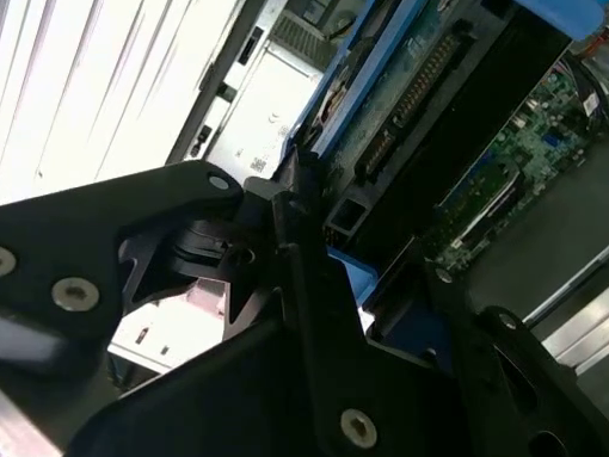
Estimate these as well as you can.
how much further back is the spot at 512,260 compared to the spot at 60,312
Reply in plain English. It's 434 millimeters deeper.
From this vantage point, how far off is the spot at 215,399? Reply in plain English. Roughly 66 millimeters.
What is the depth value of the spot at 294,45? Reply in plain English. 335 millimeters, roughly.
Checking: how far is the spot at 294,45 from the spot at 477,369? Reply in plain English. Looks like 295 millimeters.
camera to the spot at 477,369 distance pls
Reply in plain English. Roughly 87 millimeters from the viewpoint.
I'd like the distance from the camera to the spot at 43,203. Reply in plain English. 80 millimeters from the camera.
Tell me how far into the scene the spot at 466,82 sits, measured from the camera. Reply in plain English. I'd estimate 109 millimeters.
